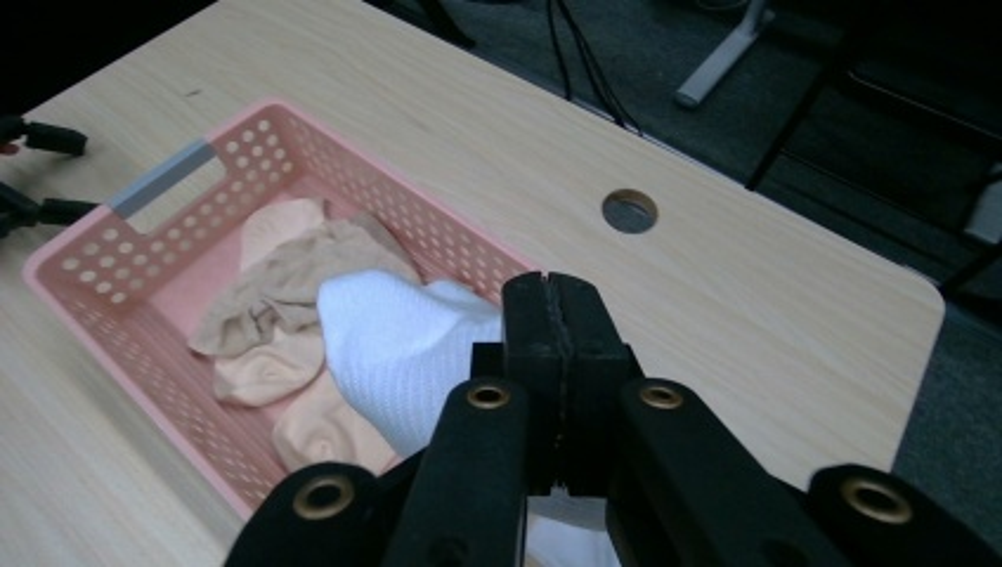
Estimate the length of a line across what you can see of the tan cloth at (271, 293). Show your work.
Physical span ≈ 15.9 cm
Edges: (199, 324), (395, 241)
Apparent span = sqrt((395 - 199)^2 + (324 - 241)^2) = 213 px
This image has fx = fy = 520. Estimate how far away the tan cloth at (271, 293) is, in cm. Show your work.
Depth = focal length * physical span / apparent span = 520 * 15.9 / 213 = 38.8 cm
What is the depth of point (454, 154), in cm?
48.5
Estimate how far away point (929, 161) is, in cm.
130.7
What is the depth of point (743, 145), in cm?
132.5
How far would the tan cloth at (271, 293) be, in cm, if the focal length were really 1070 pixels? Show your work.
Depth = focal length * physical span / apparent span = 1070 * 15.9 / 213 = 79.9 cm
